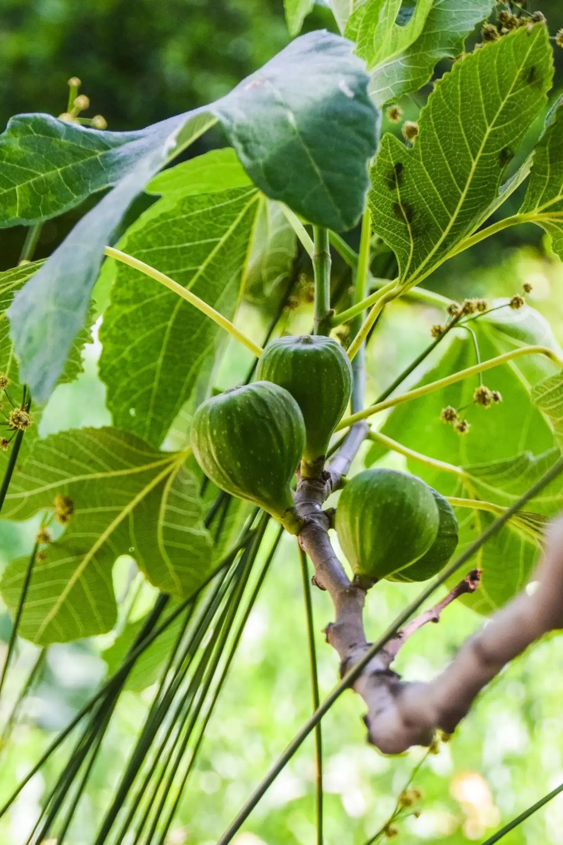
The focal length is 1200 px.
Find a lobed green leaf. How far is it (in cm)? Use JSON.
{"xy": [460, 150], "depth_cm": 38.7}
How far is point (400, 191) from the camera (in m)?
0.396
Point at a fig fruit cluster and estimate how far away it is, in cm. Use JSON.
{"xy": [300, 439], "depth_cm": 36.0}
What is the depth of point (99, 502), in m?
0.487
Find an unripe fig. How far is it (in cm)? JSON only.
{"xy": [252, 445], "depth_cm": 35.6}
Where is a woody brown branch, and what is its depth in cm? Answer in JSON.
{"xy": [353, 594], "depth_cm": 33.7}
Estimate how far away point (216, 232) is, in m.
0.506
